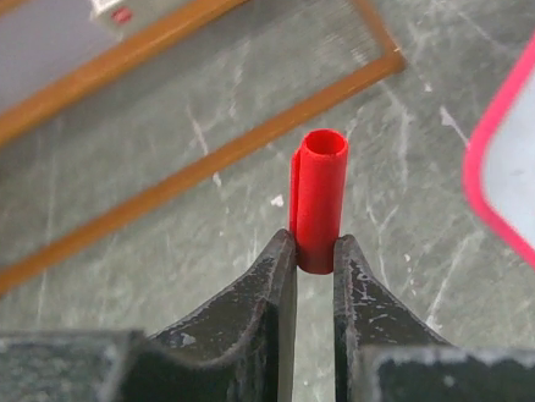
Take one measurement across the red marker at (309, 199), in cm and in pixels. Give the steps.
Real size ≈ 1.3 cm
Endpoints: (290, 198), (341, 203)
Size in the image = √((341 − 290)² + (203 − 198)²) = 51 px
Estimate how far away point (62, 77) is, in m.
0.413
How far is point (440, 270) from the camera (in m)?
0.452
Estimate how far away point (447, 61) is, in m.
0.515
